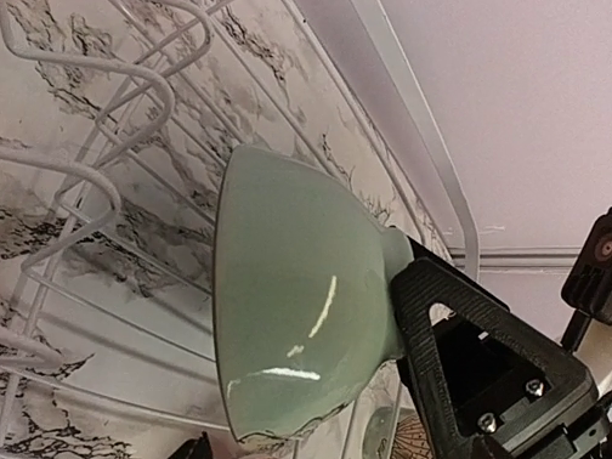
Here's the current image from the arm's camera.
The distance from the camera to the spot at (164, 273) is 19.3 cm.
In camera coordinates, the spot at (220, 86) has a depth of 22.8 cm.
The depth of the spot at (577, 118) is 34.6 cm.
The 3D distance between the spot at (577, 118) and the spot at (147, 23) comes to 39.4 cm.
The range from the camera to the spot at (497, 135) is 40.8 cm.
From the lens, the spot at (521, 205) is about 52.3 cm away.
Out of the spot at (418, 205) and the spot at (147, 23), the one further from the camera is the spot at (418, 205).
